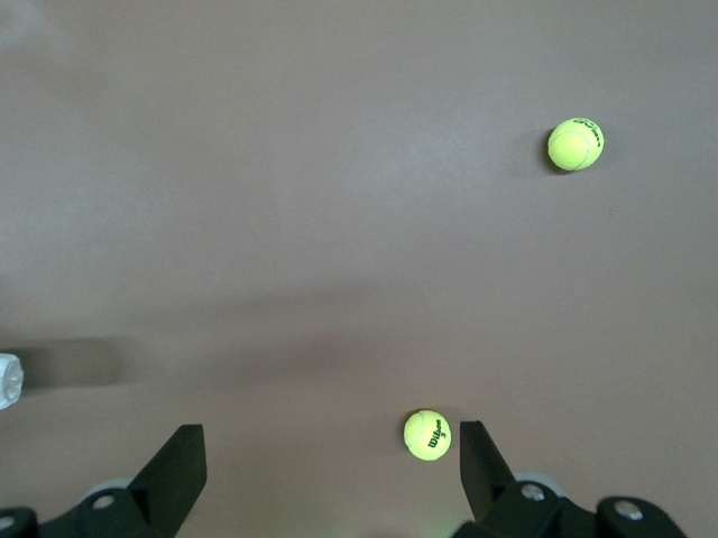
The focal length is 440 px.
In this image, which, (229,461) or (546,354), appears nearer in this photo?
(546,354)

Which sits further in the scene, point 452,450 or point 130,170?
point 452,450

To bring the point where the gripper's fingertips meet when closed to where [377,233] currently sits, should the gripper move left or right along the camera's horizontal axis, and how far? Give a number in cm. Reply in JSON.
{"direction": "right", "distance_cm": 3.3}

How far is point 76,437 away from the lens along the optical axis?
693mm

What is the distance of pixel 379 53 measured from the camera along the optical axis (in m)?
0.590

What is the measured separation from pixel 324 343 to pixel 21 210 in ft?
1.621

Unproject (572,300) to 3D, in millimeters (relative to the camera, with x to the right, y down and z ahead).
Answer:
(308, 44, 631)

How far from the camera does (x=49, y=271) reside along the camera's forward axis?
65.4cm

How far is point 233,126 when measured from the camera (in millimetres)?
612

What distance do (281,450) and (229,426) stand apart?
0.089m

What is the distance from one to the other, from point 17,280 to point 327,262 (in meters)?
0.478

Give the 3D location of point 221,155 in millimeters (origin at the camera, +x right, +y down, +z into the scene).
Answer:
(-201, -165, 619)

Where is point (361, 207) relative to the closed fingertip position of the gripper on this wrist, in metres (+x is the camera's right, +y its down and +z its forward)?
(0.011, -0.150, 0.459)

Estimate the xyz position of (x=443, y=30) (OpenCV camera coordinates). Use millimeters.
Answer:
(111, -325, 583)

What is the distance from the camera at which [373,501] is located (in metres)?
0.691

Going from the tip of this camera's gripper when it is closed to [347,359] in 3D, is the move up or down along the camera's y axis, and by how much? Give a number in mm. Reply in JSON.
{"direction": "down", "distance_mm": 74}

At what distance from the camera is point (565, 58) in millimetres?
582

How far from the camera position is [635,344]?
0.637 meters

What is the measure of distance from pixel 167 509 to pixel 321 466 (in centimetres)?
60.9

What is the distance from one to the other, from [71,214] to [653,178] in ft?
2.761

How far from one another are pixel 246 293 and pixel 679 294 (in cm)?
63.3

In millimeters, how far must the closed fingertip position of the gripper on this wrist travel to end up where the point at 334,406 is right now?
528

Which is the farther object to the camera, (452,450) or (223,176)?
(452,450)

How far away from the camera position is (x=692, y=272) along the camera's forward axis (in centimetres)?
61.7

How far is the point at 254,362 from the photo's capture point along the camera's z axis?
66.3 centimetres
